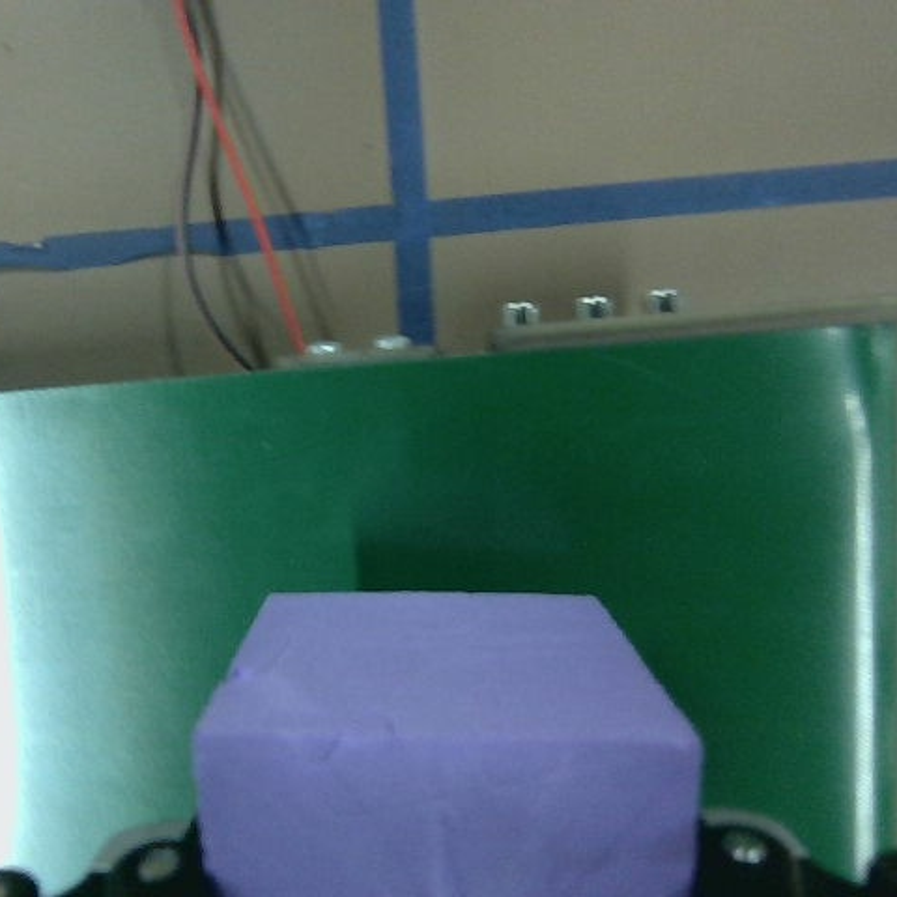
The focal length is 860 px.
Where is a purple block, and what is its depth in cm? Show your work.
Pixel: (397, 746)
Opposite edges: (195, 744), (699, 744)
Span in pixels = 699 - 195 = 504 px
Physical span ≈ 6.8 cm
Distance = focal length * physical span / span in pixels = 860 * 6.8 / 504 = 11.6 cm
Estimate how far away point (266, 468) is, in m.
0.18
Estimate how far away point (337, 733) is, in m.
0.12
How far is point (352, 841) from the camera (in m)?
0.12
